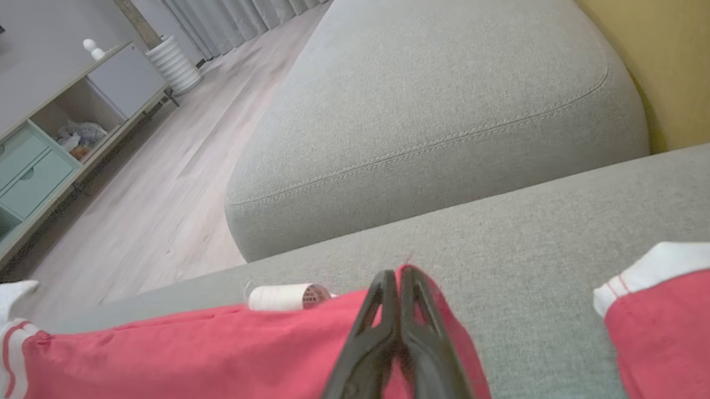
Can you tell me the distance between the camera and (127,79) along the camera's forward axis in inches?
100.71

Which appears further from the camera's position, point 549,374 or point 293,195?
point 293,195

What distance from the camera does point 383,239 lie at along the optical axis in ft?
0.919

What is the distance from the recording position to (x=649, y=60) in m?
0.348

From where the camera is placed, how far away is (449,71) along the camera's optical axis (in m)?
0.443

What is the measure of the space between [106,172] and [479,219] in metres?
2.774

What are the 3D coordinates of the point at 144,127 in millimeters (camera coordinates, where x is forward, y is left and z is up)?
(2889, 1544, 516)

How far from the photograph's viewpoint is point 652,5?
327 millimetres

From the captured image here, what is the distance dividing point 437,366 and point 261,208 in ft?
1.493

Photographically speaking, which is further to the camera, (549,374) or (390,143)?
(390,143)

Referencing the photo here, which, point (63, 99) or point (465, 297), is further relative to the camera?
point (63, 99)

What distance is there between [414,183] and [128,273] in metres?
1.269

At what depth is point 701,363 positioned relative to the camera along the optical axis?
3.66 inches

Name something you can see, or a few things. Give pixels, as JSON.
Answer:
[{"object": "small white cylinder", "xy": [285, 296]}]

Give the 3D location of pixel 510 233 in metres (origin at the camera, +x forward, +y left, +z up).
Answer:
(0.218, -0.099, -0.021)

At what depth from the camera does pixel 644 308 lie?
0.112m

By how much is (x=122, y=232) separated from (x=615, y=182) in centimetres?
182.7

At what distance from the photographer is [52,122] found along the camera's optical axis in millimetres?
2361
